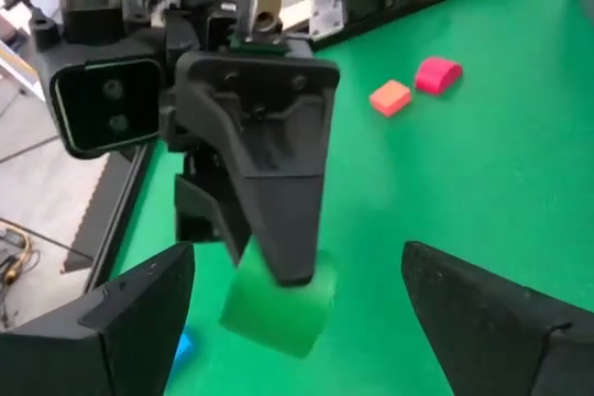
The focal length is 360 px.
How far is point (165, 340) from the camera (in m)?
0.084
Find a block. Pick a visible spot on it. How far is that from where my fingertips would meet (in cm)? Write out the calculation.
Where the fingertips would meet: at (296, 263), depth ≈ 11.0 cm
Block: at (391, 97), depth ≈ 37.7 cm
Forward = object depth - fingertip depth = 37.7 - 11.0 = 26.7 cm
Right of the fingertips ≈ 12.5 cm
Down from the fingertips ≈ -13.0 cm
Straight-line distance = √(forward² + right² + down²) = √(26.7² + 12.5² + (-13.0)²) = 32.2 cm
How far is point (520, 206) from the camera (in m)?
0.268
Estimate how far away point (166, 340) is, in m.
0.085
